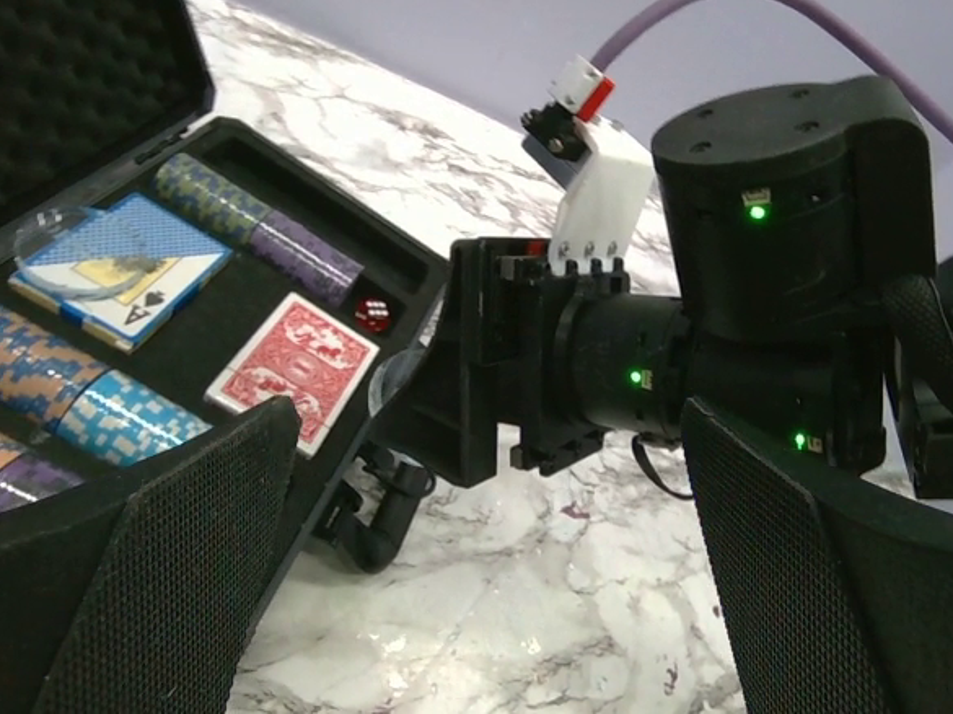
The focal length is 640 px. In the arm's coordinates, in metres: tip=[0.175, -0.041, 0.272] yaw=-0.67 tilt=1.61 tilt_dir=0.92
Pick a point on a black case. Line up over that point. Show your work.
Black case: pixel (100, 82)
Where the gripper would land: (225, 675)
Error right in the image: about -0.182 m
Error up in the image: about 0.294 m
Image right, in the arm's axes = (cos(yaw), sin(yaw)) = (cos(-0.67), sin(-0.67)) = (0.784, -0.621)
Image up, in the arm's axes = (-sin(yaw), cos(yaw)) = (0.621, 0.784)
Move = error right * image right + error up * image up = -0.182 * (0.784, -0.621) + 0.294 * (0.621, 0.784) = (0.040, 0.344) m
New position = tip + move = (0.175, -0.041) + (0.040, 0.344) = (0.215, 0.303) m
Length of the move = sqrt(0.040^2 + 0.344^2) = 0.346 m
Lined up before the move (within 0.02 m)? 0.346 >= 0.02, so no
